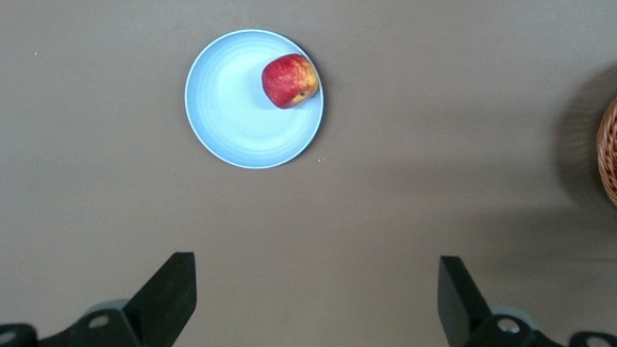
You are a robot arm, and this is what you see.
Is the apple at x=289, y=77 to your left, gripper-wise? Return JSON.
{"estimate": true}

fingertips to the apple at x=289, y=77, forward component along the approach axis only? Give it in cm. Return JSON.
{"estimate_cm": 37.5}

